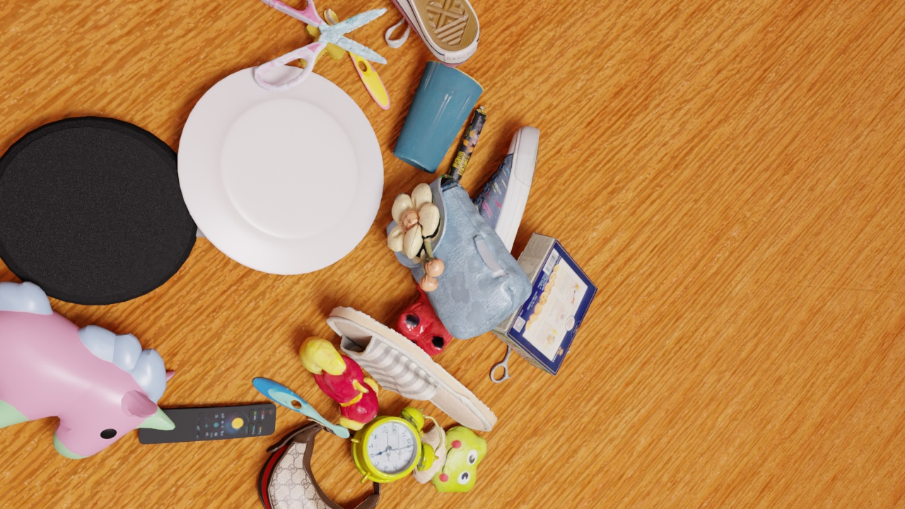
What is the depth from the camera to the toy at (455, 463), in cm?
87.4
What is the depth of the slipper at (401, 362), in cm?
81.0
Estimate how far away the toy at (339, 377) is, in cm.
78.2
